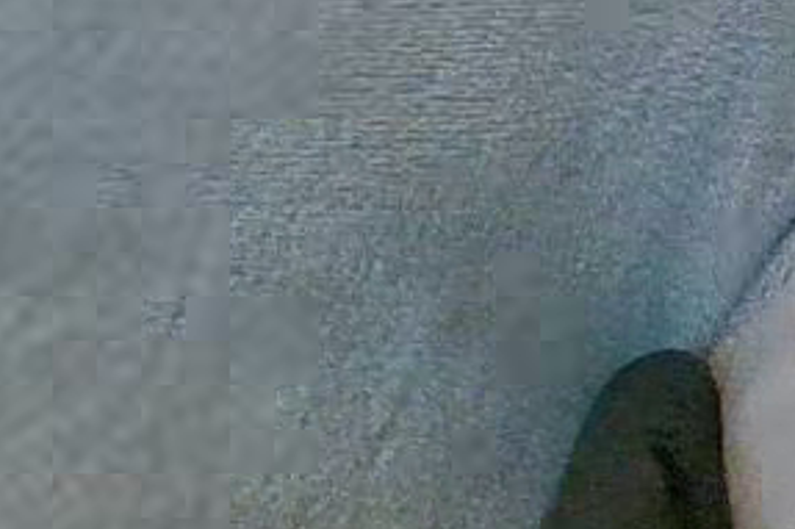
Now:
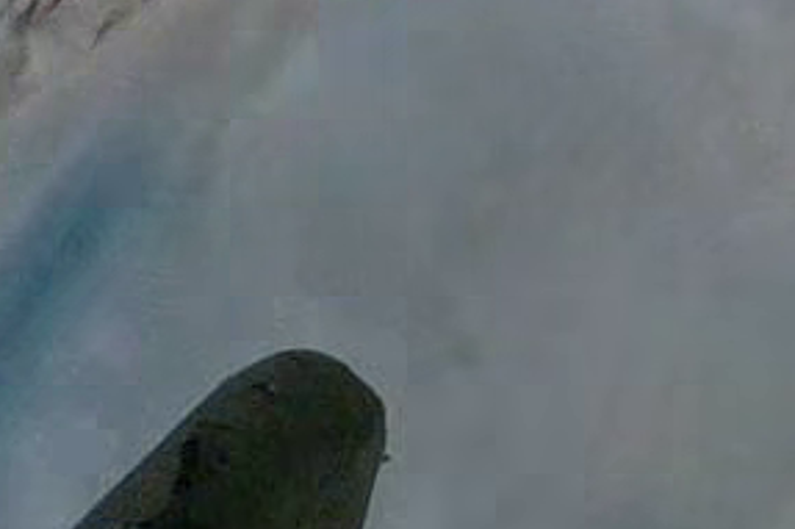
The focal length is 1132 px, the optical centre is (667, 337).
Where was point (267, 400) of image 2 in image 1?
on the gripper
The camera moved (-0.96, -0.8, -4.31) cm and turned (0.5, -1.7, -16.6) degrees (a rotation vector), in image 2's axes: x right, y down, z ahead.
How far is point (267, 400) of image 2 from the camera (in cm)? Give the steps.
Match in image 1: it moves with the camera, so can't triangulate
Estimated depth ≈ 8.9 cm
